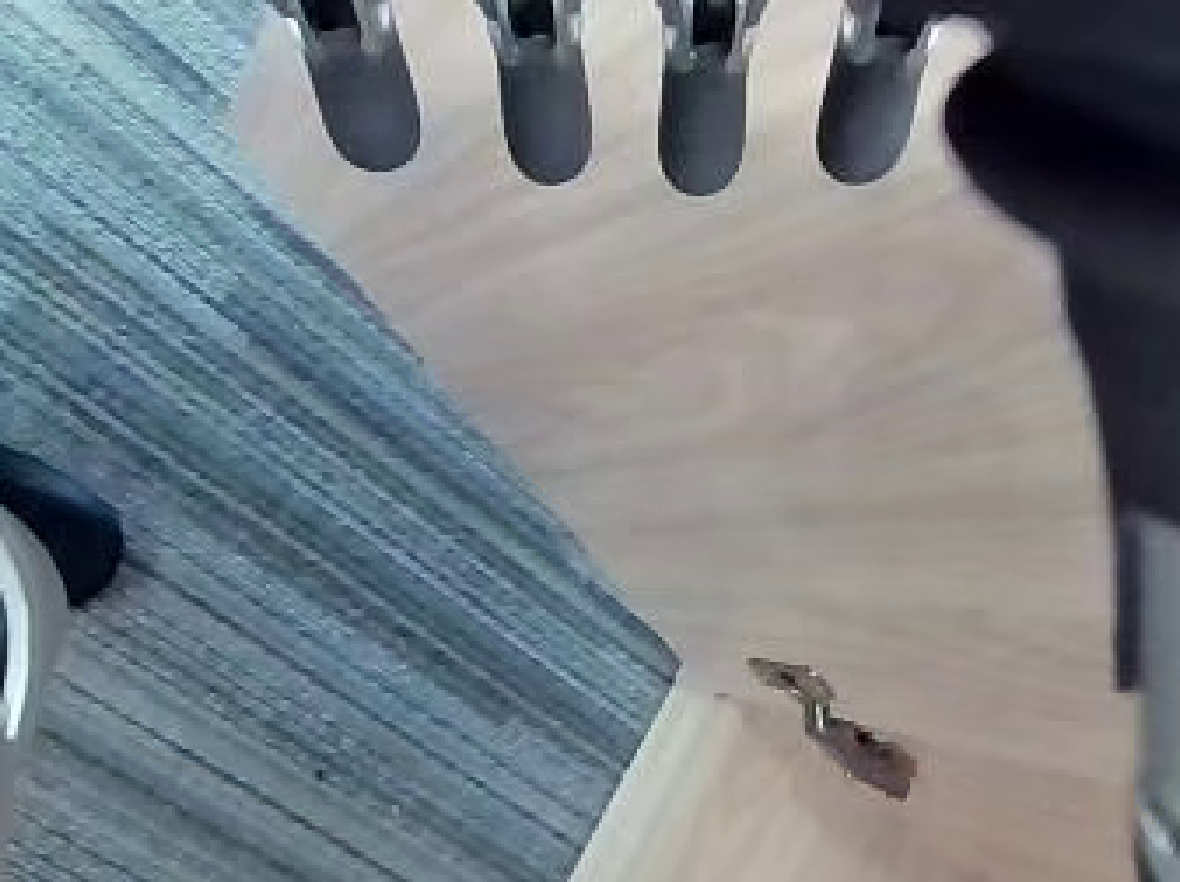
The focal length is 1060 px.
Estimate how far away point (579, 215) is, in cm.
38.4
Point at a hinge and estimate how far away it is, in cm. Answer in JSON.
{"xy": [831, 736], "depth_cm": 54.8}
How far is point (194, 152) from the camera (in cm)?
59.8
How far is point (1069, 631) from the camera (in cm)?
35.9
